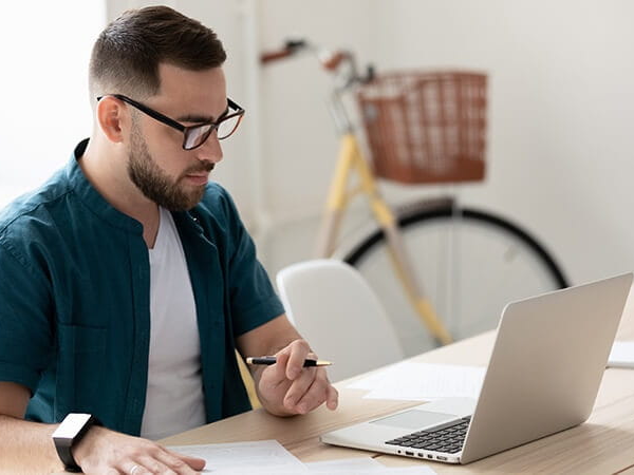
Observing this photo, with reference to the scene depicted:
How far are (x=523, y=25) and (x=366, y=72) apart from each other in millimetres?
564

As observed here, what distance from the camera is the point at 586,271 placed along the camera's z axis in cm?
375

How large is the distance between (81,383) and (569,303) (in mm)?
720

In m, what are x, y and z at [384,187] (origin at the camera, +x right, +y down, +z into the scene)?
(0.24, -0.18, 4.12)

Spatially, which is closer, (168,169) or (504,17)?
(168,169)

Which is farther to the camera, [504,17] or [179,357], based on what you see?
[504,17]

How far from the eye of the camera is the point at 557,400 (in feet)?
5.15

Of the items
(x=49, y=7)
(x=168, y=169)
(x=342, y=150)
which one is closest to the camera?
(x=168, y=169)

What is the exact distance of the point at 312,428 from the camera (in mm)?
1645

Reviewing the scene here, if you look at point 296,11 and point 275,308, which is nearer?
point 275,308

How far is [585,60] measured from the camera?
3614 millimetres

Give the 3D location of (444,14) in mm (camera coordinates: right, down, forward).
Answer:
(423, -742, 3897)

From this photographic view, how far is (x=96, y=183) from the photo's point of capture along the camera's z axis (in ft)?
5.86

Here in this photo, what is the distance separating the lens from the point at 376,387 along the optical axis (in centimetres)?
184

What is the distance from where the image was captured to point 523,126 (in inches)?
149

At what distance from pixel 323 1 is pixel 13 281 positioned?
91.0 inches

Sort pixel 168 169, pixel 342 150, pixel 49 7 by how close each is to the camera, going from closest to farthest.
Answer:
pixel 168 169 < pixel 49 7 < pixel 342 150

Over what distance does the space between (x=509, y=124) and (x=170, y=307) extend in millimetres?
2210

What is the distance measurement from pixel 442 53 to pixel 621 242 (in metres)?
0.86

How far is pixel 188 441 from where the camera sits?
159 centimetres

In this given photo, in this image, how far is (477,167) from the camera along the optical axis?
3472mm

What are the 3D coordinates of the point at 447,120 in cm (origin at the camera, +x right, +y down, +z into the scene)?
(38, -34, 341)

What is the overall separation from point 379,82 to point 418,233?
2.58 feet
